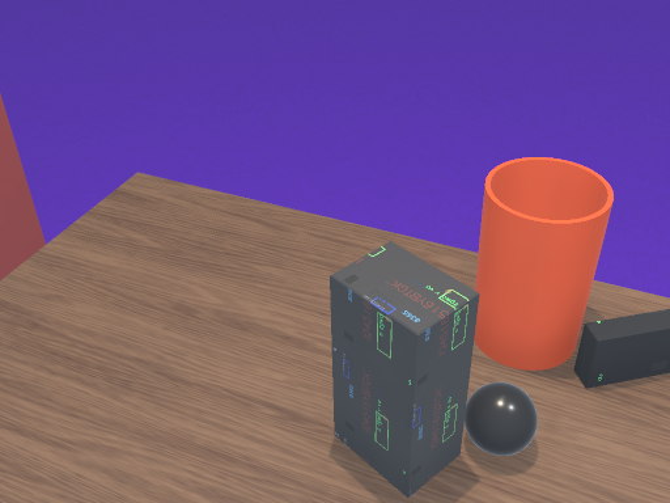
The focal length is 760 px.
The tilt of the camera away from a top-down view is 54°.
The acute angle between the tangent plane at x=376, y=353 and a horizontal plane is 90°.
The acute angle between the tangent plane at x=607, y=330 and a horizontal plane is 1°.
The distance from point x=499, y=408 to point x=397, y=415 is 7 cm.
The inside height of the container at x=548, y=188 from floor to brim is 12 cm.
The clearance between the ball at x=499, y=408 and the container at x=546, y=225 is 4 cm.
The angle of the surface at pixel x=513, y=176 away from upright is 0°.
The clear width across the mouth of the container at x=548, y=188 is 7 cm.
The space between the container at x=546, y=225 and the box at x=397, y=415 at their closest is 8 cm.
